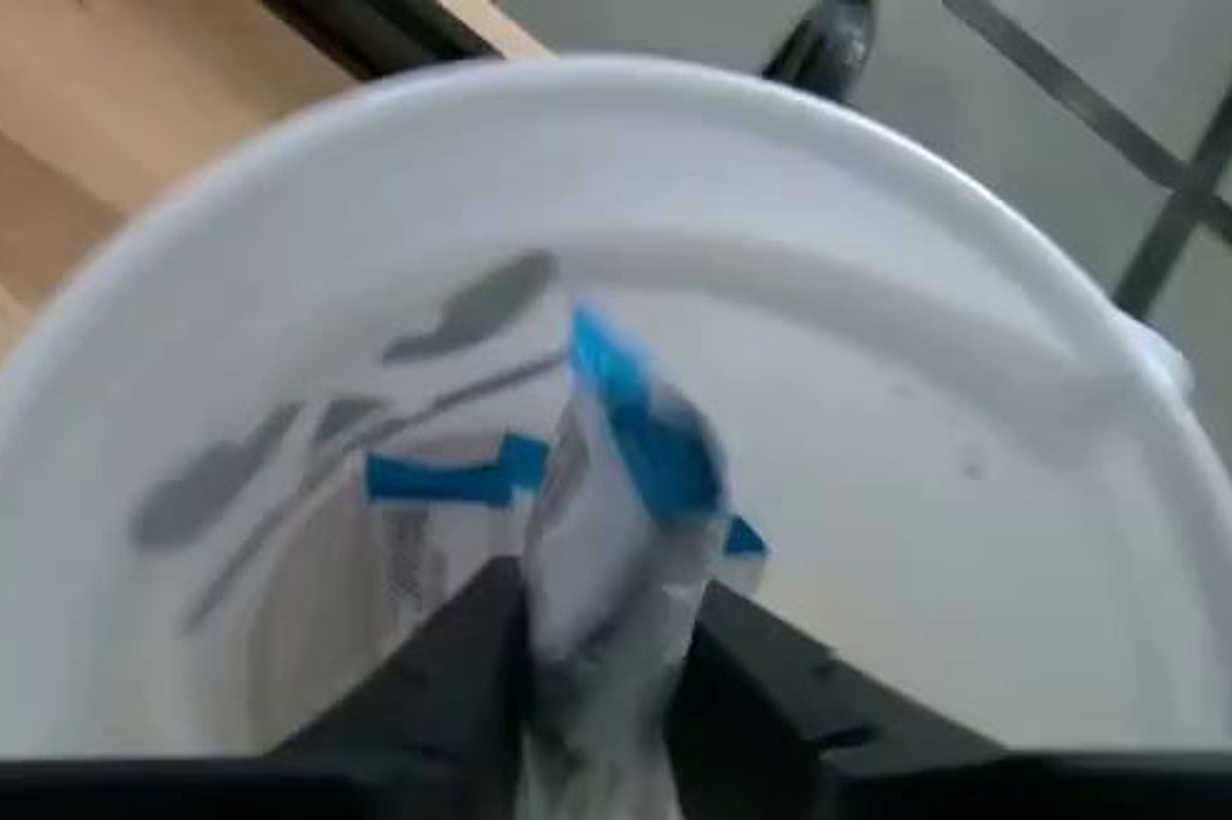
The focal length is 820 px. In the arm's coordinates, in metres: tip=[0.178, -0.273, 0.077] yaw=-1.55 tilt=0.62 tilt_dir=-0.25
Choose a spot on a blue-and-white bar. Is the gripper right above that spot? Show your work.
Blue-and-white bar: pixel (616, 538)
Spot straight below the gripper: (597, 588)
Offset right in the picture ≈ -0.009 m, ignoring height (the point only appears right of the landing spot because of the viewpoint)
Offset up in the picture ≈ 0.002 m
Picture right, in the arm's axes = (cos(yaw), sin(yaw)) = (cos(-1.55), sin(-1.55)) = (0.021, -1.000)
Picture up, in the arm's axes = (-sin(yaw), cos(yaw)) = (1.000, 0.021)
Move = offset right * picture right + offset up * picture up = -0.009 * (0.021, -1.000) + 0.002 * (1.000, 0.021) = (0.002, 0.009) m
Goal = tip + move = (0.178, -0.273) + (0.002, 0.009) = (0.180, -0.264) m
Length of the move = sqrt(0.002^2 + 0.009^2) = 0.009 m
Lined up (within 0.02 m)? 0.009 < 0.02, so yes
